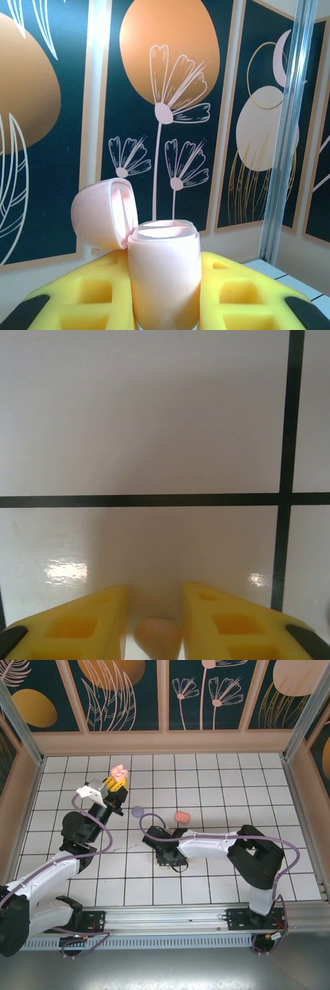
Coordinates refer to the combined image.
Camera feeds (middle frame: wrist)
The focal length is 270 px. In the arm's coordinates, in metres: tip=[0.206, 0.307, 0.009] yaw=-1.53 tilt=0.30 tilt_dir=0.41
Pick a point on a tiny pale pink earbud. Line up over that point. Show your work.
Tiny pale pink earbud: pixel (157, 638)
Going straight down, the gripper lands at: (154, 597)
Error right in the picture ≈ 0.001 m
Error up in the picture ≈ -0.013 m
Picture right, in the arm's axes = (cos(yaw), sin(yaw)) = (cos(-1.53), sin(-1.53)) = (0.041, -0.999)
Picture up, in the arm's axes = (-sin(yaw), cos(yaw)) = (0.999, 0.041)
Move = error right × picture right + error up × picture up = 0.001 × (0.041, -0.999) + (-0.013) × (0.999, 0.041) = (-0.013, -0.002) m
New position = tip + move = (0.206, 0.307) + (-0.013, -0.002) = (0.193, 0.305) m
Distance to move = √((-0.013)² + (-0.002)²) = 0.013 m
Lined up to begin with (within 0.02 m)? 0.013 < 0.02, so yes
